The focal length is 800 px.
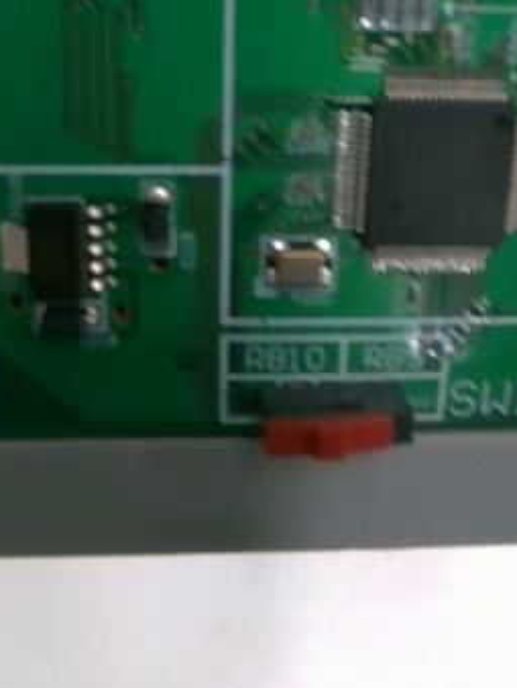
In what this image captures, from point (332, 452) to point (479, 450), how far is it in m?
0.015

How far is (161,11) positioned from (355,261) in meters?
0.021

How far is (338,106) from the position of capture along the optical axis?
0.050m

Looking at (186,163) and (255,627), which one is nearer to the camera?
(186,163)

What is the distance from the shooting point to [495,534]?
0.066 metres

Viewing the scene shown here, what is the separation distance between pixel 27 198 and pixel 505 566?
0.205 m

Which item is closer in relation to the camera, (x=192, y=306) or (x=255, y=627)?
(x=192, y=306)

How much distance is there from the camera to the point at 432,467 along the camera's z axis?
63mm

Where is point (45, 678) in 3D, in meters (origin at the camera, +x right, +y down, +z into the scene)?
(-0.057, 0.089, 0.229)

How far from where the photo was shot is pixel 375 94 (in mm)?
50

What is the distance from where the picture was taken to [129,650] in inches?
8.94

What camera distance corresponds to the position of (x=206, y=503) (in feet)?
0.206

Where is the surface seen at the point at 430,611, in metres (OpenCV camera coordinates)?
(0.047, 0.072, 0.230)

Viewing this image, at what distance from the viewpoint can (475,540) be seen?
0.217 feet

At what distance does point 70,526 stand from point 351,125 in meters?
0.037

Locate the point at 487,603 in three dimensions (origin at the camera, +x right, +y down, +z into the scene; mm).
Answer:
(63, 70, 231)

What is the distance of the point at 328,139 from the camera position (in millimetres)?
51

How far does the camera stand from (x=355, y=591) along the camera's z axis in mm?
224

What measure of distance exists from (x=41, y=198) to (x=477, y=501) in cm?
4.0

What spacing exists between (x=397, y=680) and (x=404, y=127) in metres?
0.220

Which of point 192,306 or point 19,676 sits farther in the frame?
point 19,676
